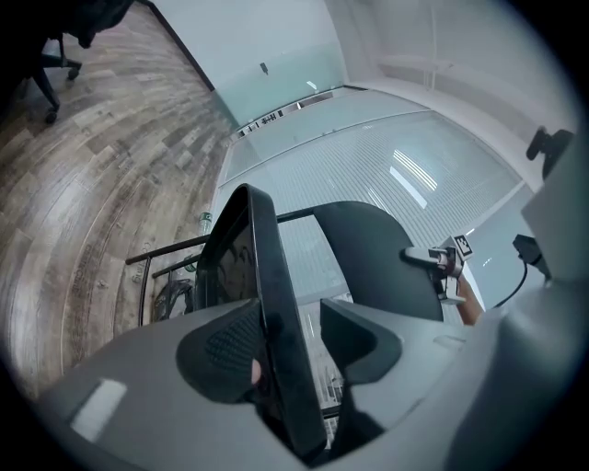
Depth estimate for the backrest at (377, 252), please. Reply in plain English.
The depth of the backrest at (377, 252) is 0.279 meters.
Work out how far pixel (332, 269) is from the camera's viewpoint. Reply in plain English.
The camera sees pixel (332, 269) at a depth of 0.521 meters.
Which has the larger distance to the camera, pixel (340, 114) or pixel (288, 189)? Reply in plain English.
Of pixel (340, 114) and pixel (288, 189), the one sitting further away is pixel (340, 114).
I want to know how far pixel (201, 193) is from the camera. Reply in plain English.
The camera is separated from pixel (201, 193) by 0.970 meters.
